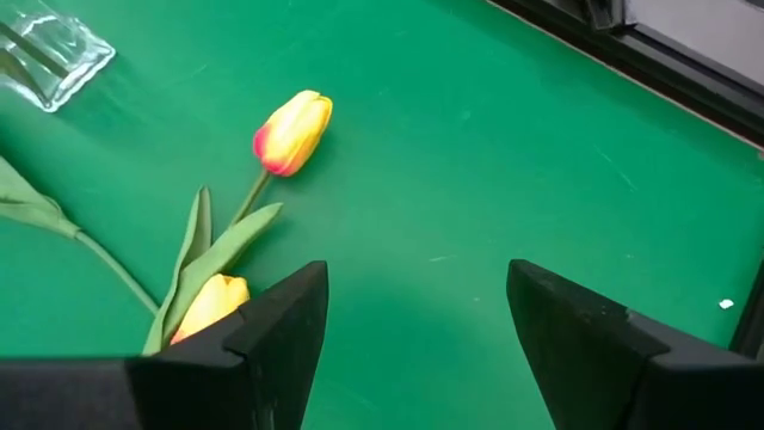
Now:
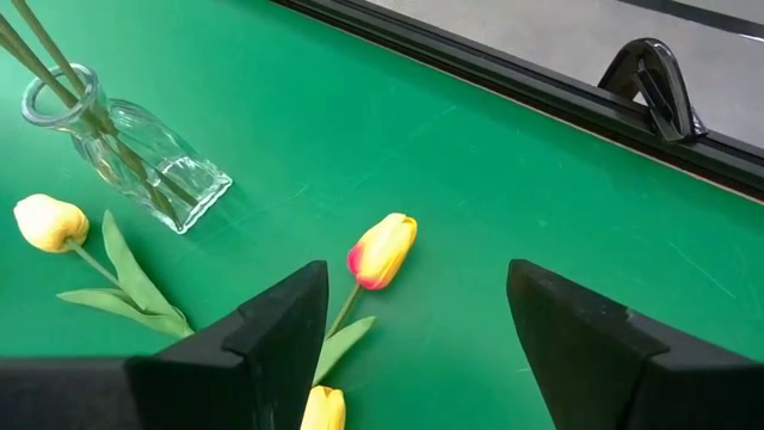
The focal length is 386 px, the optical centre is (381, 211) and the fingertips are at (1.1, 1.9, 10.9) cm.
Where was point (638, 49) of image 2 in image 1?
out of view
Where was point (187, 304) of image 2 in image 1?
[61, 191]
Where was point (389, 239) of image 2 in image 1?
[299, 118]
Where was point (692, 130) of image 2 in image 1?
[623, 20]
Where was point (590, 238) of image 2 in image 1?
[511, 132]
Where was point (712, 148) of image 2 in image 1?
[638, 41]
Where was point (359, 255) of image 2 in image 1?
[266, 136]
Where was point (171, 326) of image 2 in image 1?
[41, 216]
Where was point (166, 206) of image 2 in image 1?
[22, 73]
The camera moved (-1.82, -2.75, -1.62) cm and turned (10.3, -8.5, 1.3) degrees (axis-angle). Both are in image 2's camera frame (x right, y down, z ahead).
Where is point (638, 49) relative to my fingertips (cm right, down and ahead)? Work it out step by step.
Same point in image 1: out of view, so can't triangulate
Depth by eye ≈ 24.5 cm
Right of the camera ≈ 16.5 cm
Down from the camera ≈ -10.4 cm
Offset = (right, down, depth) - fingertips = (16.5, -10.4, 24.5) - (1.1, 1.9, 10.9) = (15.4, -12.3, 13.6) cm
Between the fingers? no
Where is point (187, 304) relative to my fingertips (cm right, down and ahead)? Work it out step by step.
Same point in image 1: (61, 191)
Lens distortion: small
Corrected for the turn = (61, 191) rotated by (-10.3, 8.5, -1.3) degrees = (146, 265)
Shift in x = 146 - 187 = -41 px
Pixels from centre = 146 - 381 = -235 px
Depth = (focal length · move right - pixels from centre · move ahead) / shift = (386 · (-1.82) - (-235) · (-1.62)) / (-41) = (-702.52 - 380.7) / (-41) = -1083.22 / (-41) = 26.4 cm
Right of the camera = (x - centre x) · depth / focal length = (187 - 381) · 26.4 / 386 = -13.3 cm
Down from the camera = (y - centre y) · depth / focal length = (304 - 211) · 26.4 / 386 = 6.4 cm
Offset = (right, down, depth) - fingertips = (-13.3, 6.4, 26.4) - (1.1, 1.9, 10.9) = (-14.4, 4.5, 15.5) cm
Between the fingers? no
